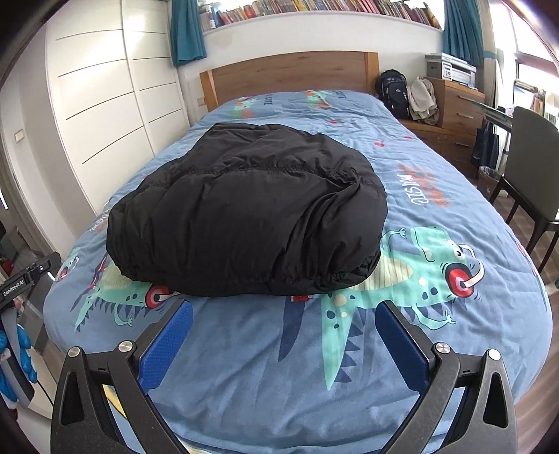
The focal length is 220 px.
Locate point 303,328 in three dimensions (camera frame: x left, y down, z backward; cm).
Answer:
(-2.5, 12.1, -27.0)

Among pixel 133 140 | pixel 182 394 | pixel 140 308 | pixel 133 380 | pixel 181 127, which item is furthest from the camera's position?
pixel 181 127

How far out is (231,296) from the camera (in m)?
0.321

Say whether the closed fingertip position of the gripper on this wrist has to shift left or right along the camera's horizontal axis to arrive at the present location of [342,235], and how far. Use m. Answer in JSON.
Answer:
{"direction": "right", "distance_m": 0.068}

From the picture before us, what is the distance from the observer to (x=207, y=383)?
0.223m

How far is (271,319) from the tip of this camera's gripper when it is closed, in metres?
0.175

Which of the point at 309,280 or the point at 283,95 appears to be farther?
the point at 283,95

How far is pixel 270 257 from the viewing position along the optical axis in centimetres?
25.9

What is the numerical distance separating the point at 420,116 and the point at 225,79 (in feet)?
5.491

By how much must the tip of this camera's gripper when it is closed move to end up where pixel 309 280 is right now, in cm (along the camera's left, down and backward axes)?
(-3.0, 1.7, -13.4)

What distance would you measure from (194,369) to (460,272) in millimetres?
443

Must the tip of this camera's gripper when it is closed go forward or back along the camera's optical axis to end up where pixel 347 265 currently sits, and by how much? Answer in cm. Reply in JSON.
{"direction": "forward", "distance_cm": 13.2}

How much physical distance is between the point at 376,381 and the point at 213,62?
224.5 cm

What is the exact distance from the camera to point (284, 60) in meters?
1.329

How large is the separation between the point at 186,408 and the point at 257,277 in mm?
212

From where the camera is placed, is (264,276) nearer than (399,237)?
Yes

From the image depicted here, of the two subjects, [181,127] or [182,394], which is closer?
[182,394]

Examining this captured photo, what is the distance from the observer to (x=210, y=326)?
286 mm

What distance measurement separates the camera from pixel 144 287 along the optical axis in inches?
14.16

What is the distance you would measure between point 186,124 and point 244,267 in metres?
2.088

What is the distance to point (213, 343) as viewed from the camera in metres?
0.267

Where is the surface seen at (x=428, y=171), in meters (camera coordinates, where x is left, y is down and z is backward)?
(-0.437, -0.203, -0.525)

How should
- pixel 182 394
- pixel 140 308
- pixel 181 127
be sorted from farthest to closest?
pixel 181 127, pixel 140 308, pixel 182 394

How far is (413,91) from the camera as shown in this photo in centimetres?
121.4

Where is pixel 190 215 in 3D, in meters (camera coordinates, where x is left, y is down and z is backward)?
(0.125, -0.030, -0.269)

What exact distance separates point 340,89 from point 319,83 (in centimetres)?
18.2

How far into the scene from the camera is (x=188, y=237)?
0.274 m
